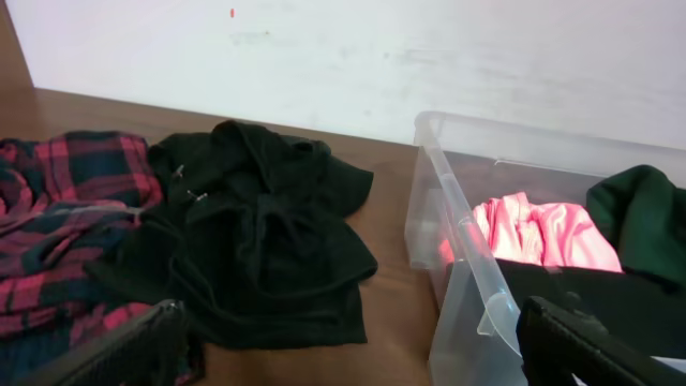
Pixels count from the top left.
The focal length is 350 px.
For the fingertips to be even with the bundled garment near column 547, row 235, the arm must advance 21.2 centimeters.
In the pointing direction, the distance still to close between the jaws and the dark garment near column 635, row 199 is 24.0 centimeters.
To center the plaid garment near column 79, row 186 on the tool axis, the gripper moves 24.8 centimeters left and 6.3 centimeters down.
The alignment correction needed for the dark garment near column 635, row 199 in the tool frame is 29.4 centimeters right and 8.7 centimeters down.
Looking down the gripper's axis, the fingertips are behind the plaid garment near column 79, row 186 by 22.2 centimeters.
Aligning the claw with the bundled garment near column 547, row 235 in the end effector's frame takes 19.5 centimeters right and 11.0 centimeters down.
